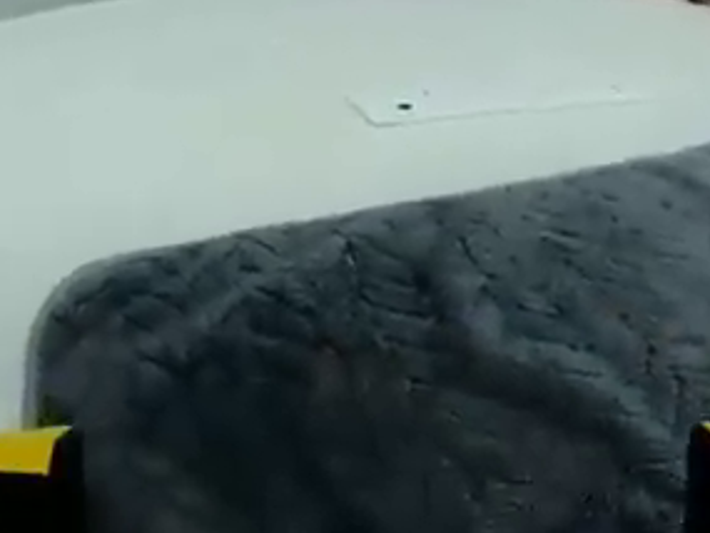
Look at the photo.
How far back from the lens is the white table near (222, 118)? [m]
0.340 m from the camera.
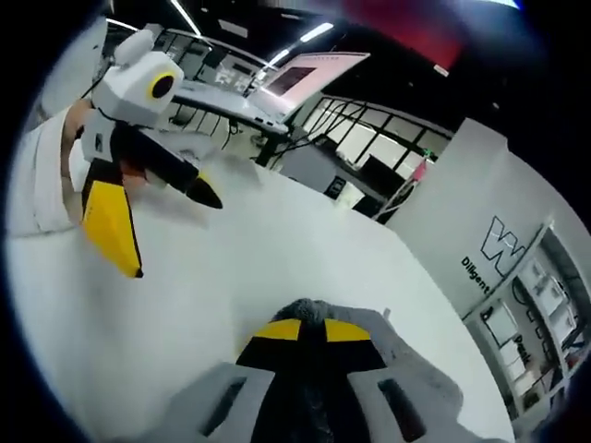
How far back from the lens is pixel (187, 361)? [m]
0.098 m from the camera.
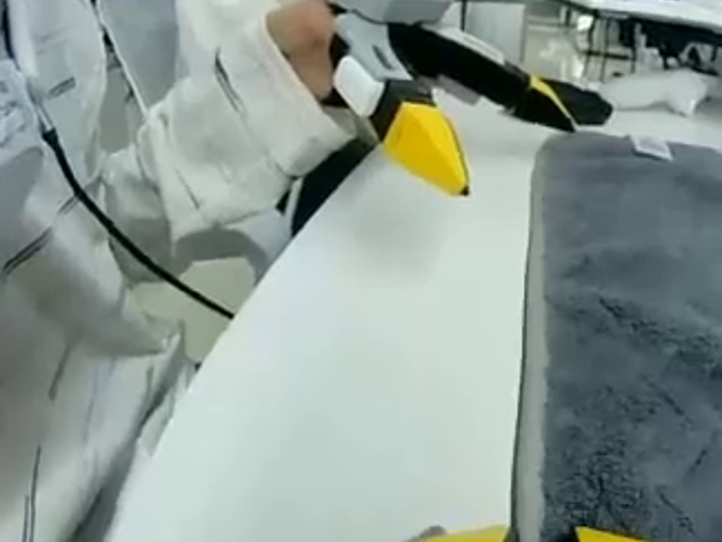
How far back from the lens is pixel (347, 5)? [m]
0.256 m from the camera.
